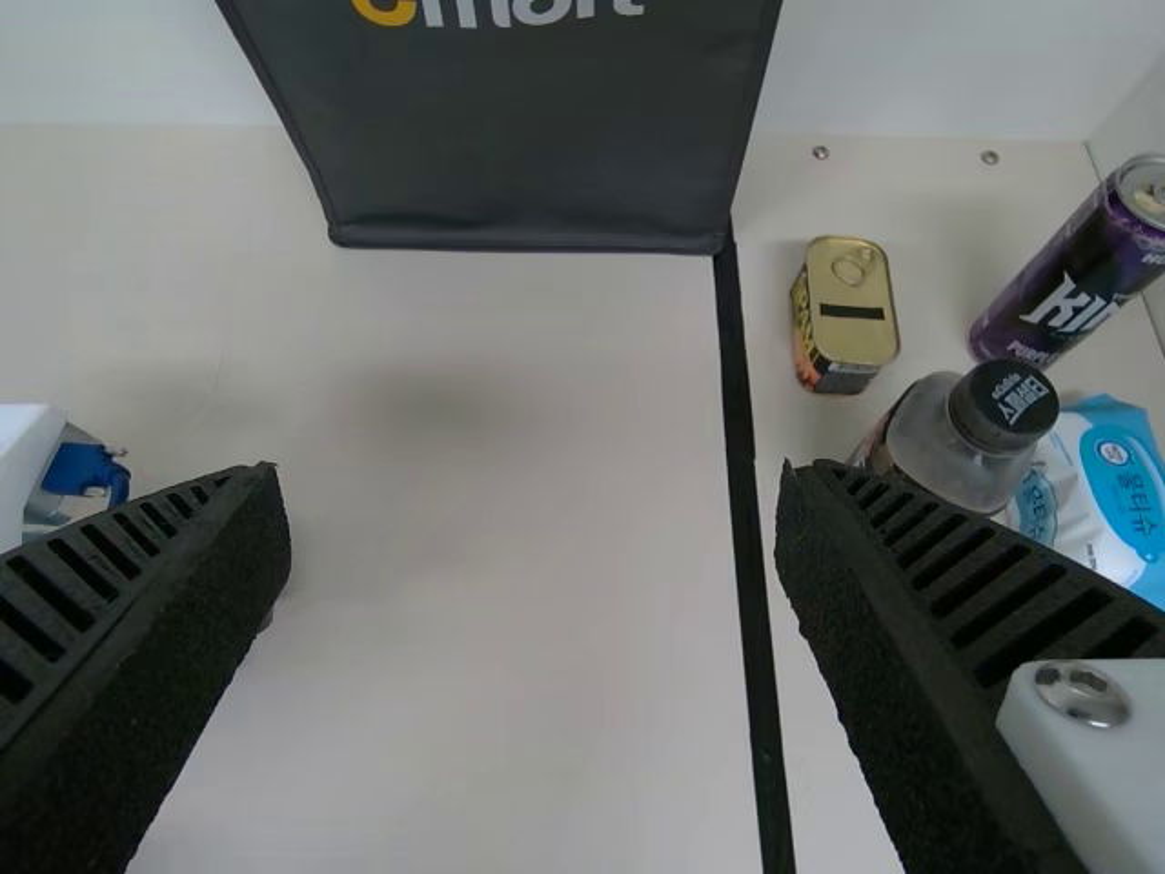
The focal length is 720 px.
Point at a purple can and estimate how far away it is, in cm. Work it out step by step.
Position in the image: (1102, 259)
Edge pixels: (1052, 239), (1119, 306)
Size in pixels = √((1119 - 1052)² + (306 - 239)²) = 95 px
Physical size ≈ 5.4 cm
Depth = focal length × physical size / size in pixels = 720 × 5.4 / 95 = 40.9 cm
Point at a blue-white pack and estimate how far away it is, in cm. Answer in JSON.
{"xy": [1089, 499], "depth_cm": 41.4}
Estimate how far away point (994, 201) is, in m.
0.574
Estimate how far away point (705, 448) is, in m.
0.478
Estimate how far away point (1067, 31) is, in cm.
51.9
